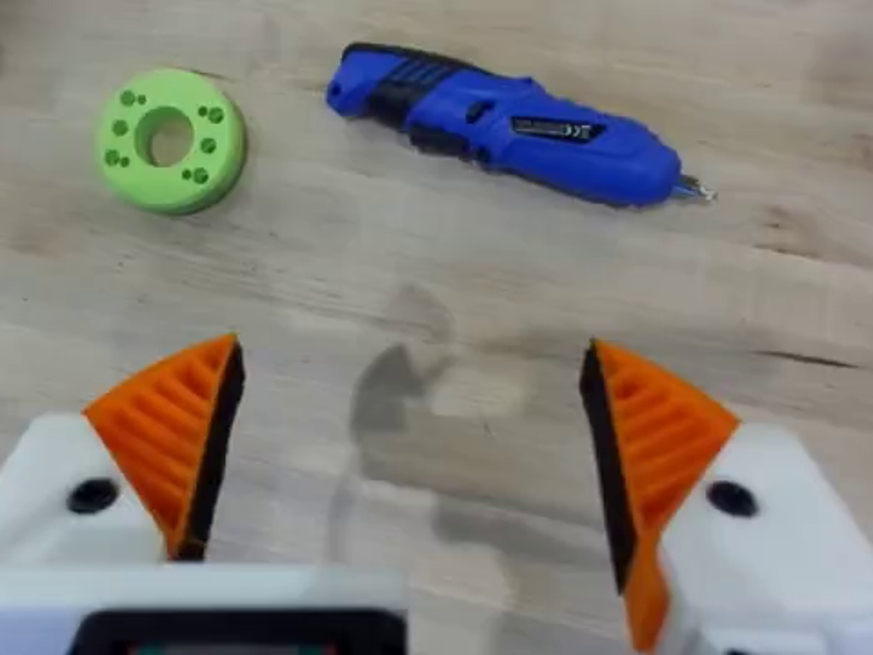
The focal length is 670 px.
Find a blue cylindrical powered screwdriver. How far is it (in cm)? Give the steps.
Position in the image: (484, 117)
Edges: (337, 73), (698, 181)
Size in the image = sqrt((698 - 337)^2 + (181 - 73)^2) = 377 px
Physical size: about 21.9 cm
Distance from the camera = focal length * physical size / size in the image = 670 * 21.9 / 377 = 38.9 cm
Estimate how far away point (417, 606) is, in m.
0.392
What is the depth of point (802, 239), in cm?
38.6
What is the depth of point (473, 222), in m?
0.404
